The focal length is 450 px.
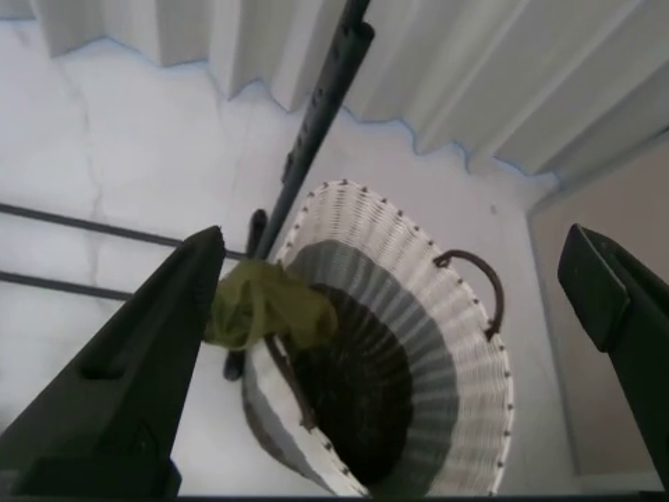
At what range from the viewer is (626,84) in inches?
44.64

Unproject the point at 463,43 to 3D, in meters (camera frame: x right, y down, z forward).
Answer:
(0.315, -0.505, 1.074)

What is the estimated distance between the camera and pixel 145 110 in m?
1.16

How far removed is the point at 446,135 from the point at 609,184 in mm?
466

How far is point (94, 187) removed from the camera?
103.6 cm

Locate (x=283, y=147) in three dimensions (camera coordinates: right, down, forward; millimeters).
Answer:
(-137, -285, 1241)

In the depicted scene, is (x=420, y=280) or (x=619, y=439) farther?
(x=619, y=439)

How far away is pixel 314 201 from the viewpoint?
2.242ft

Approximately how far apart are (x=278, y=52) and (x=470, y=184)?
692 mm

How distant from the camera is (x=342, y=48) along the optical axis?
1.415 ft

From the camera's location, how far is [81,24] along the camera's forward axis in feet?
3.73

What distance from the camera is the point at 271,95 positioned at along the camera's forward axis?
4.242 feet

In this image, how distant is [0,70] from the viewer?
108.0cm

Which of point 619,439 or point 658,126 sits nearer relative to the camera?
point 619,439

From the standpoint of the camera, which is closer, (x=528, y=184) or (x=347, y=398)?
(x=347, y=398)

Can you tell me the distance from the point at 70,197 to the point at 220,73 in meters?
0.49

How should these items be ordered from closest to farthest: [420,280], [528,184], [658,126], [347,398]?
[420,280] < [347,398] < [658,126] < [528,184]

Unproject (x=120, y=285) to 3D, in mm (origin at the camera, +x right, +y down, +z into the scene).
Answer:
(-448, 71, 970)

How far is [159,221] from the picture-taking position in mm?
1051

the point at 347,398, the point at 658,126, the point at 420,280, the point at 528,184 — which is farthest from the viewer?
the point at 528,184

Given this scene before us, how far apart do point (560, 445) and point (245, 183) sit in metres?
1.04

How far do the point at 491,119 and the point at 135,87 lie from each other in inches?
38.11

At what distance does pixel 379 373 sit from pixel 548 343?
57.3 cm
